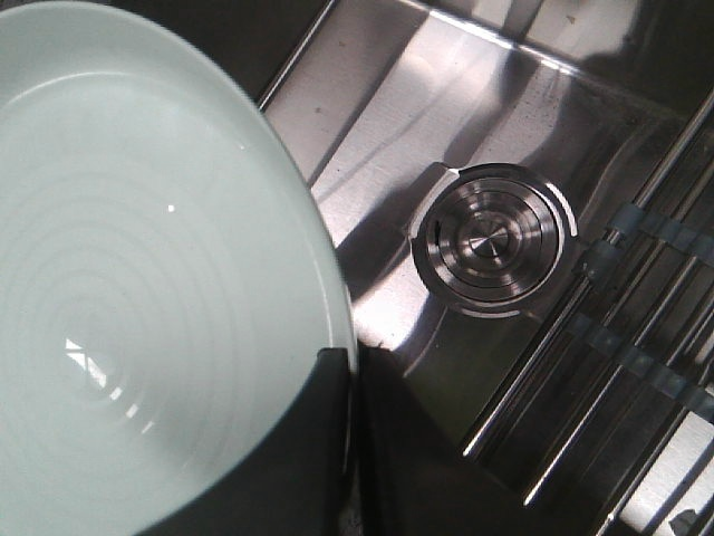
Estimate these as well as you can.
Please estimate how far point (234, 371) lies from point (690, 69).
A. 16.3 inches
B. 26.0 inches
A.
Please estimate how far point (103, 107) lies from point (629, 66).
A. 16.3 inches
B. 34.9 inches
A.
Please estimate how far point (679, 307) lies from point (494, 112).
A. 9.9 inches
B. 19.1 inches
A.
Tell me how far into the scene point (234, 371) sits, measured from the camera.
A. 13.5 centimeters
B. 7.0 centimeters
A.
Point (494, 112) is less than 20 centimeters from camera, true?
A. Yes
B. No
B.
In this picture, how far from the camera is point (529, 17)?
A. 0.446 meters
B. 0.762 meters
A.
